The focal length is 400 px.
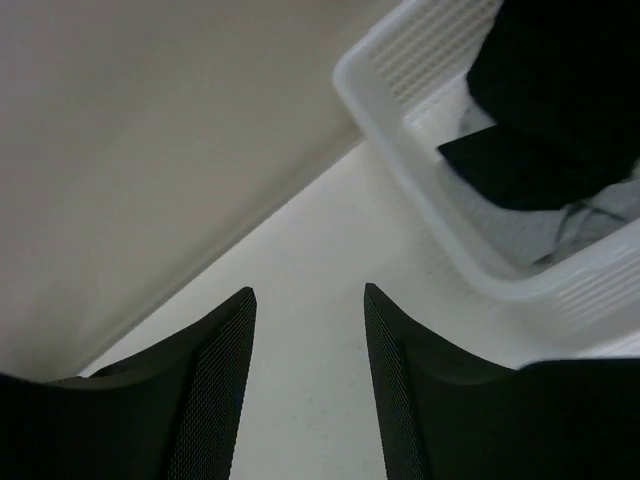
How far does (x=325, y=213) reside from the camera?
0.529 metres

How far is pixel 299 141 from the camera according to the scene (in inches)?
21.09

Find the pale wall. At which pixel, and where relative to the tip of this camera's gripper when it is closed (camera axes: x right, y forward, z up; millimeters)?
(151, 131), offset (-197, 315, 152)

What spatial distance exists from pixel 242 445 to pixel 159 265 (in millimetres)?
323

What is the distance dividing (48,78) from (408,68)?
38.0cm

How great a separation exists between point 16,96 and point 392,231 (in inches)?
16.49

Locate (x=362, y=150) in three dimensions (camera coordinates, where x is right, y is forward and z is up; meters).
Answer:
(0.056, 0.540, 0.128)

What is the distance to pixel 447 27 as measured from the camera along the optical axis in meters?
0.426

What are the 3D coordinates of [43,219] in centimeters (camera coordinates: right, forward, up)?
(-36.8, 51.4, 3.2)

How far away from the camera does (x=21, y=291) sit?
601 millimetres

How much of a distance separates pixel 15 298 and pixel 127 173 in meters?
0.312

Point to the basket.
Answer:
(395, 135)

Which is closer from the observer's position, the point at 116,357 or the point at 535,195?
the point at 535,195

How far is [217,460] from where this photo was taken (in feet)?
0.314

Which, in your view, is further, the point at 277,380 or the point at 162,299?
the point at 162,299

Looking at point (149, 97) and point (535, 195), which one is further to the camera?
point (149, 97)

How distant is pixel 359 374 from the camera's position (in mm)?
401

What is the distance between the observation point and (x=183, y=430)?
74 mm

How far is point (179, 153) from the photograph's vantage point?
1.632 ft
